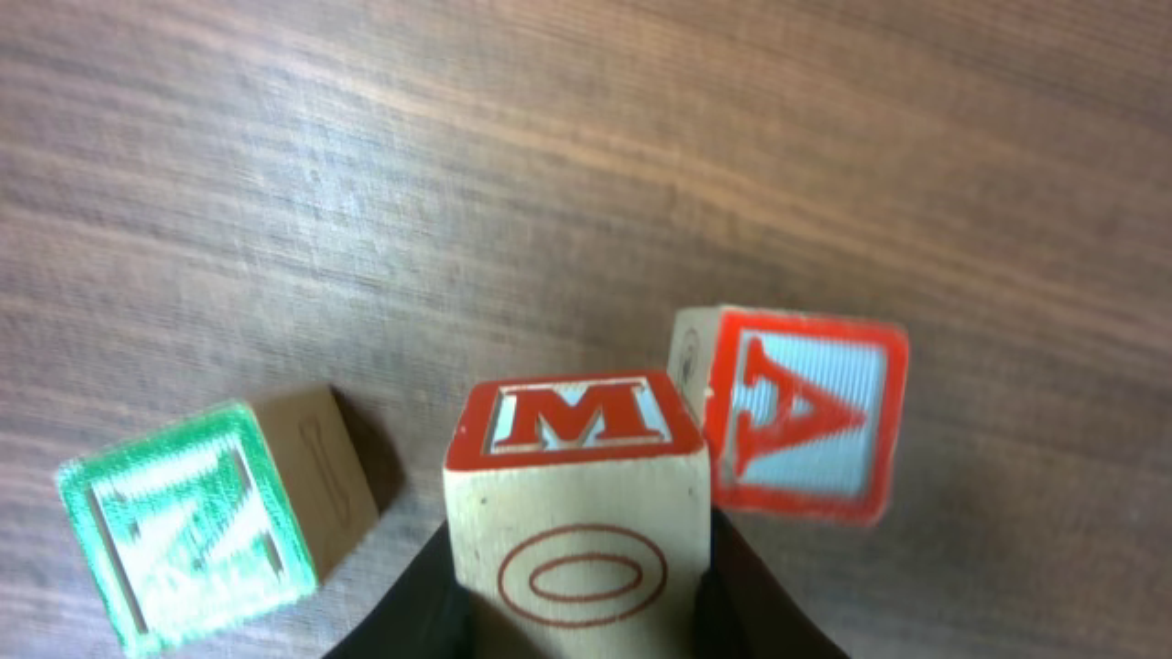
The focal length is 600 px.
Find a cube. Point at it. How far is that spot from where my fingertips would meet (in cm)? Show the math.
Where the fingertips would meet: at (580, 541), depth ≈ 9.5 cm
Cube: at (222, 509), depth ≈ 8.4 cm
Forward = object depth - fingertip depth = 8.4 - 9.5 = -1.1 cm
Right of the fingertips ≈ -5.1 cm
Down from the fingertips ≈ -0.8 cm
Straight-line distance = √(forward² + right² + down²) = √((-1.1)² + (-5.1)² + (-0.8)²) = 5.3 cm
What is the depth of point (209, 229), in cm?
11.3
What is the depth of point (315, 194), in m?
0.114
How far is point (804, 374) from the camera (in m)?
0.087
